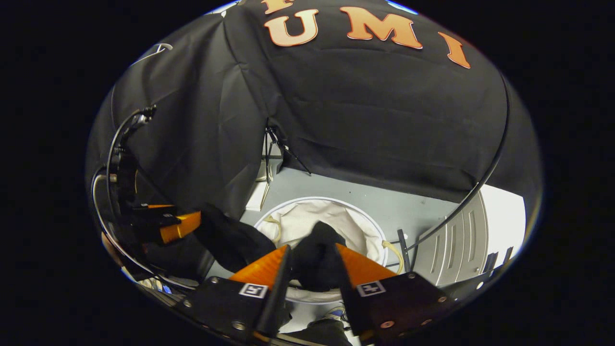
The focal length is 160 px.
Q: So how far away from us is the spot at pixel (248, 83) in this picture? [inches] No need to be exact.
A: That's 30 inches.
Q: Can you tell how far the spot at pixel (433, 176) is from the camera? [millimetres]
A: Approximately 800 millimetres.
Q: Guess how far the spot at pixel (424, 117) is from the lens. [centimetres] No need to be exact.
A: Approximately 60 centimetres.
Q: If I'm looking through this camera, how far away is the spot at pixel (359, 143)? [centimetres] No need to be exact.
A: It's roughly 89 centimetres from the lens.
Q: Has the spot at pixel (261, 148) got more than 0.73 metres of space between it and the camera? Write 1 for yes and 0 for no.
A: 1
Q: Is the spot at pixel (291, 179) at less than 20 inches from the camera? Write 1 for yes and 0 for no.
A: 0
